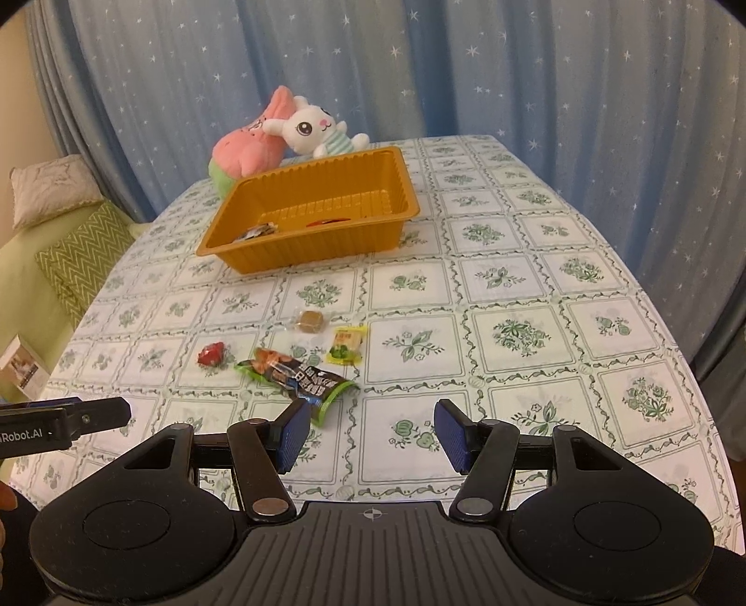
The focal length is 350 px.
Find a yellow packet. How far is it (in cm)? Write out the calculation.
Location: (343, 352)
Edges: (332, 341), (360, 347)
Size in pixels = √((360 − 332)² + (347 − 341)²) = 29 px
Real size ≈ 2.6 cm
Distance = focal length × real size ÷ size in pixels = 350 × 2.6 ÷ 29 = 31.4 cm
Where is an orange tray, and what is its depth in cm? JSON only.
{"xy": [366, 188], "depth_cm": 52.5}
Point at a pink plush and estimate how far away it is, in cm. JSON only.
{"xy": [247, 152], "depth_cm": 54.6}
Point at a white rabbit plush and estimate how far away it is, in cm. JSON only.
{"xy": [309, 131], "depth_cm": 56.3}
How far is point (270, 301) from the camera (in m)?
0.391
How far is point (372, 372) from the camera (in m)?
0.299
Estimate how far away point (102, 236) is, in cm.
102.3
